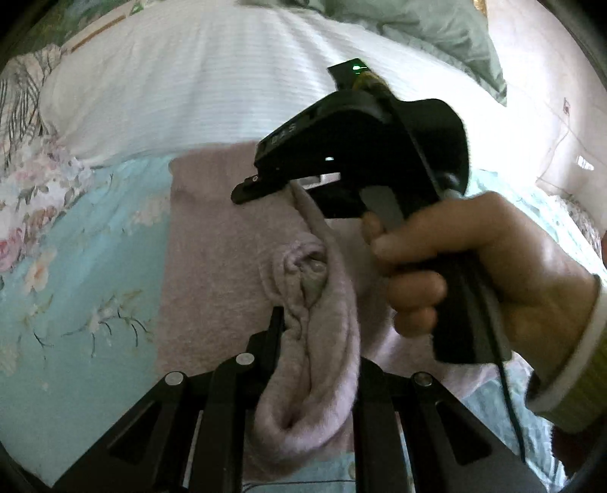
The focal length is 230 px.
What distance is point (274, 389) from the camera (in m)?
0.074

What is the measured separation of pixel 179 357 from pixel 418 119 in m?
0.190

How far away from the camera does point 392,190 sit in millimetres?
119

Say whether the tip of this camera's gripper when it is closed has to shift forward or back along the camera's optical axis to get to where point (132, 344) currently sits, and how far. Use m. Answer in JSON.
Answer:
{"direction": "forward", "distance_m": 0.029}

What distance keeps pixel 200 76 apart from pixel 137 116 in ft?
0.475

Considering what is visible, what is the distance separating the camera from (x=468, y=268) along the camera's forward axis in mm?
84

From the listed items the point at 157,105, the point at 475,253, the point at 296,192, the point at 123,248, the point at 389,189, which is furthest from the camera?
the point at 157,105

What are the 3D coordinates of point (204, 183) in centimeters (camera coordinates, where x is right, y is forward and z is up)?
(-9.4, 21.3, 7.2)

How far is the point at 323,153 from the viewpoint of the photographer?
11.9 cm

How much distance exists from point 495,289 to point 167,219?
12.68 inches

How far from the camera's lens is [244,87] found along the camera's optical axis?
31.9cm

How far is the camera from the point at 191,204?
0.200 m

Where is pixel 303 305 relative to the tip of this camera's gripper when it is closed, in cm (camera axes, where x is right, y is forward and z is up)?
(0.2, -1.8, 1.1)

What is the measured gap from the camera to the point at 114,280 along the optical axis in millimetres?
202

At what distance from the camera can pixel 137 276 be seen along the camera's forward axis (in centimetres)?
21.0

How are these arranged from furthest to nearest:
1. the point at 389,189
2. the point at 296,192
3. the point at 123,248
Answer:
the point at 123,248 > the point at 296,192 > the point at 389,189

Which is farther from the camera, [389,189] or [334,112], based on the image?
[389,189]

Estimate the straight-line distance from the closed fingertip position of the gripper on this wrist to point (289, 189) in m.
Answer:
0.085

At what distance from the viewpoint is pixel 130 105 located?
0.289 m

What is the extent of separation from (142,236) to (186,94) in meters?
0.269

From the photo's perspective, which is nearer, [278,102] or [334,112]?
[334,112]

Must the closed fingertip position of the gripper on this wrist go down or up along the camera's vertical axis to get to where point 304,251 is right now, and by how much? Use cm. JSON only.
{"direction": "up", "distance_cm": 3.7}

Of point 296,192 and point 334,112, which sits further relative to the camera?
point 296,192

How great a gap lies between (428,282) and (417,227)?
0.96 inches

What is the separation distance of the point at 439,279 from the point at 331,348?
55 millimetres

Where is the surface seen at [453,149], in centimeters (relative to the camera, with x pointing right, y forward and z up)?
(8.2, 9.5, 5.7)

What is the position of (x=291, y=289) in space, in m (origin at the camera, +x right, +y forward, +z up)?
(-0.003, 0.115, -0.016)
